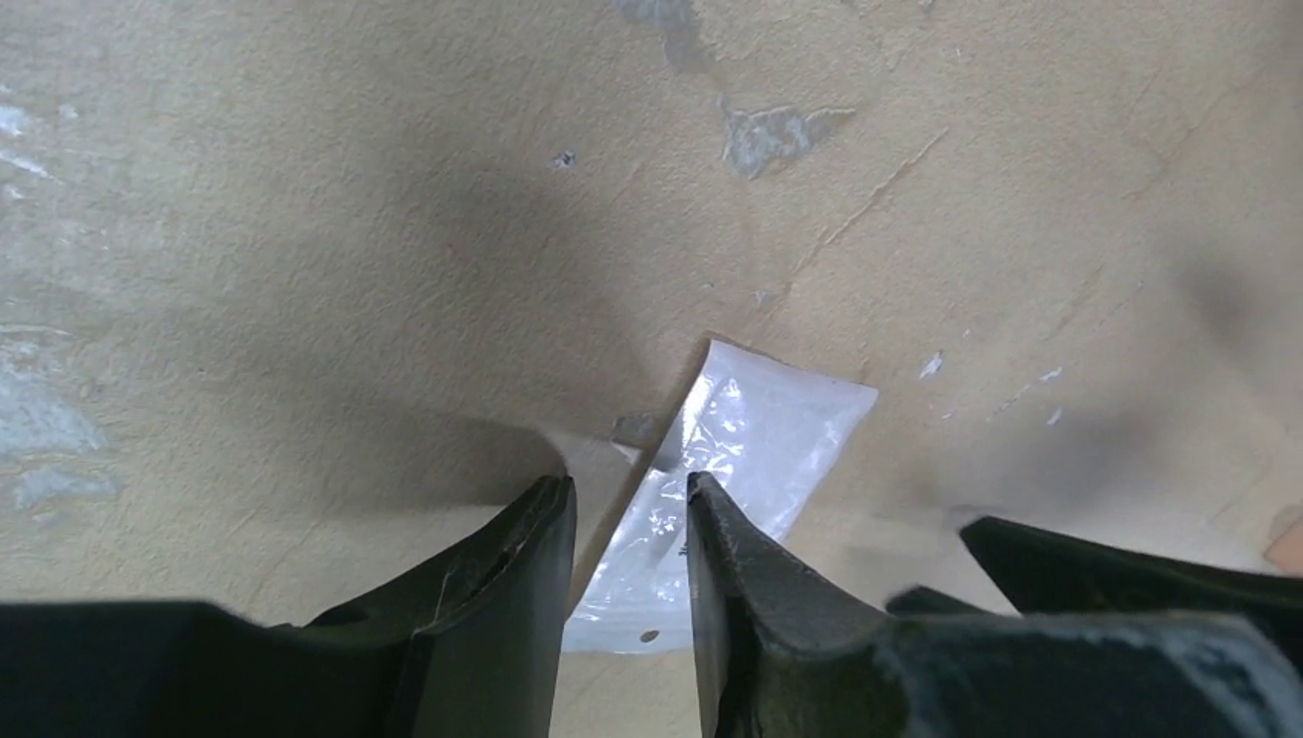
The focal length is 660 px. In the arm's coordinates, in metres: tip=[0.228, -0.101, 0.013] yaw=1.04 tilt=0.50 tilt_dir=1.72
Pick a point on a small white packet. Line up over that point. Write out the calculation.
Small white packet: pixel (767, 418)
Where the gripper would land: (614, 466)
Gap right in the image ≈ 0.040 m
Gap up in the image ≈ 0.003 m
Image right, in the arm's axes = (cos(yaw), sin(yaw)) = (cos(1.04), sin(1.04)) = (0.506, 0.862)
Image up, in the arm's axes = (-sin(yaw), cos(yaw)) = (-0.862, 0.506)
Move = gap right · image right + gap up · image up = 0.040 · (0.506, 0.862) + 0.003 · (-0.862, 0.506) = (0.018, 0.036) m
Goal = tip + move = (0.228, -0.101) + (0.018, 0.036) = (0.246, -0.065) m
Distance to move = √(0.018² + 0.036²) = 0.040 m
Already lined up (within 0.02 m)? 0.040 ≥ 0.02, so no
